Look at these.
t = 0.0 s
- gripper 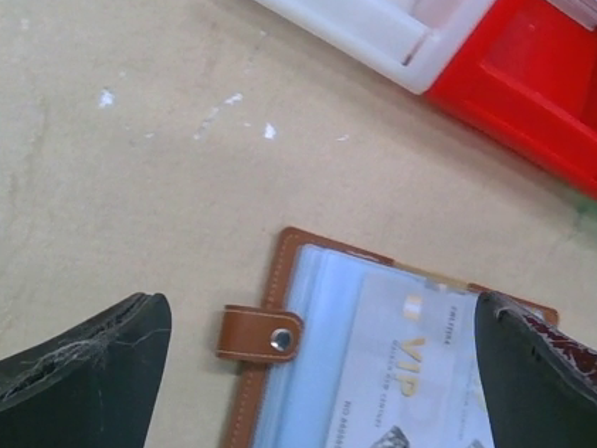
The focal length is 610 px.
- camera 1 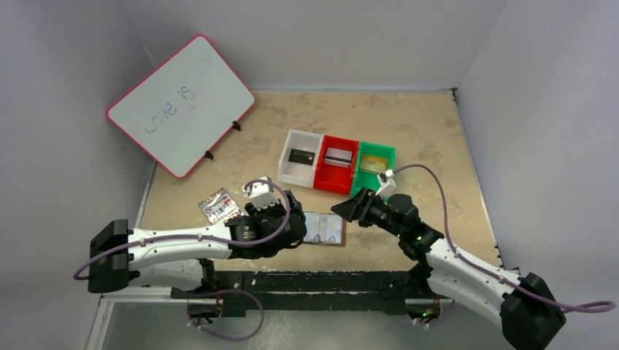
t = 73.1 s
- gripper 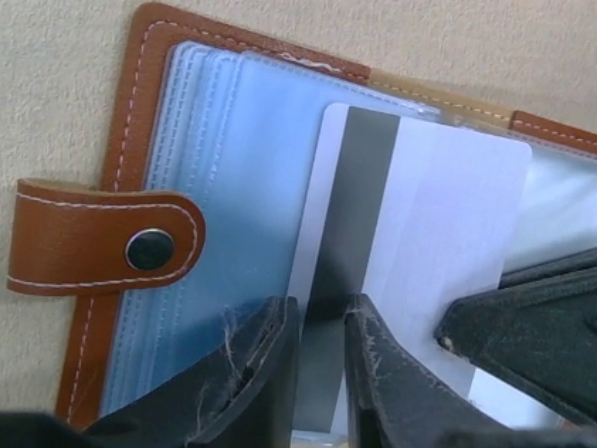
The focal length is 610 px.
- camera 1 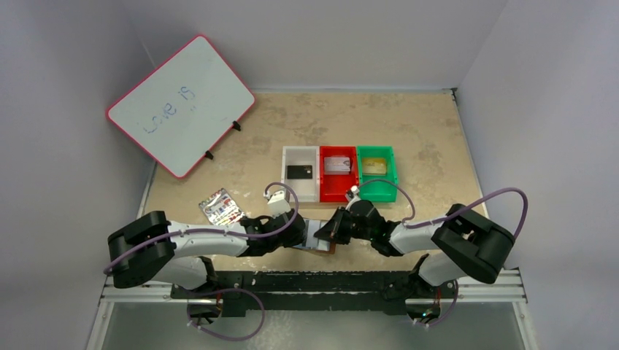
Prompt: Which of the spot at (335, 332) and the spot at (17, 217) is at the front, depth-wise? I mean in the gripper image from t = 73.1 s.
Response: spot at (17, 217)

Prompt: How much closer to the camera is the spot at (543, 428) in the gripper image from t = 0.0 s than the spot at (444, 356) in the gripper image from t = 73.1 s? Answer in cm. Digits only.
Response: 6.7

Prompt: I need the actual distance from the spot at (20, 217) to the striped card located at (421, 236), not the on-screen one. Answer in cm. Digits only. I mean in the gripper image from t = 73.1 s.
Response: 9.0

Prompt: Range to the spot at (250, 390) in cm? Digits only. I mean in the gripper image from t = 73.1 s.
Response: 8.7

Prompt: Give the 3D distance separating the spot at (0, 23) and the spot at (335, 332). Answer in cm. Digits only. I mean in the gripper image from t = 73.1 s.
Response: 10.0

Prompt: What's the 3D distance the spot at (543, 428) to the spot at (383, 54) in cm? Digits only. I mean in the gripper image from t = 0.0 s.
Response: 20.5

